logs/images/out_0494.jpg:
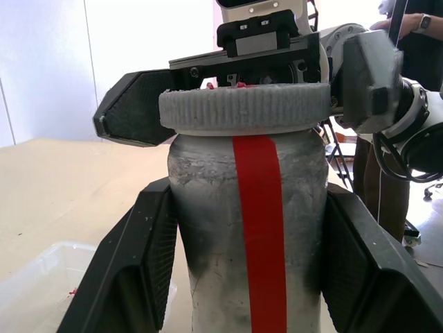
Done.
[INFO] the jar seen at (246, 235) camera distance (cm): 7
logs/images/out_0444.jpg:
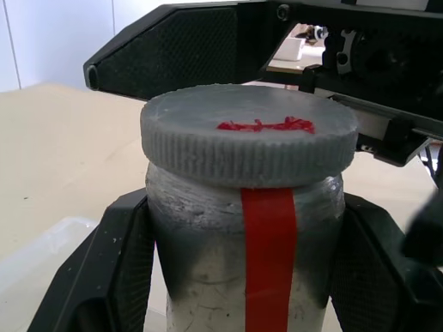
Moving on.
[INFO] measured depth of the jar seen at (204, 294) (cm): 7
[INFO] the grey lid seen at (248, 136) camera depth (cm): 6
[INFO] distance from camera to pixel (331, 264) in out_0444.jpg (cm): 8
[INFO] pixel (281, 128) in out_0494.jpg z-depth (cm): 7
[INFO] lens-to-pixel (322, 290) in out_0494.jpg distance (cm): 8
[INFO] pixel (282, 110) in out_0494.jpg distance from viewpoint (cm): 6
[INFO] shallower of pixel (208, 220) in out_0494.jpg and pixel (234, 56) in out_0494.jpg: pixel (208, 220) in out_0494.jpg
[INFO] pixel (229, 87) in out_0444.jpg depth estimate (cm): 9
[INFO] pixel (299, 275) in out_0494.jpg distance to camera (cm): 7
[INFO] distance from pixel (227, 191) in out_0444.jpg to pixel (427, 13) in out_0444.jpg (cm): 7
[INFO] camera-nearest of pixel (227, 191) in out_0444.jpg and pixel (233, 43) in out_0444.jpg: pixel (227, 191) in out_0444.jpg
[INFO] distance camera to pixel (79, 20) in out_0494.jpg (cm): 90
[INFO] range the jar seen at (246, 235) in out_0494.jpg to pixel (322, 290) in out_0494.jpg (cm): 3
